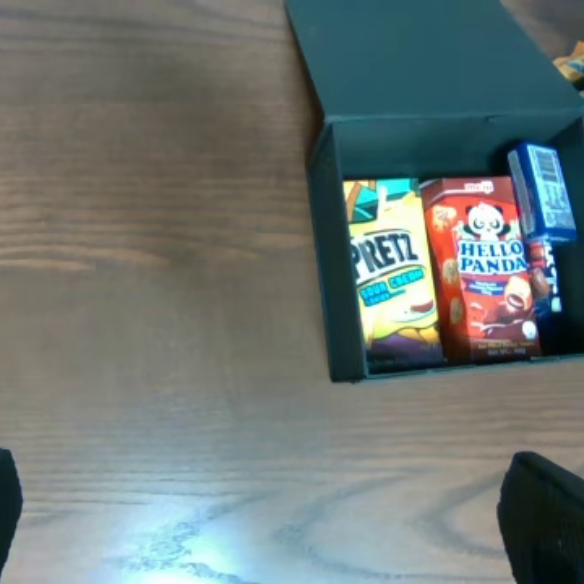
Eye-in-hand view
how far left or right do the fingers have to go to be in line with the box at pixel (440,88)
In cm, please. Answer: right: 13.9
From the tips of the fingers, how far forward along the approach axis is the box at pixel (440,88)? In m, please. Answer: 0.353
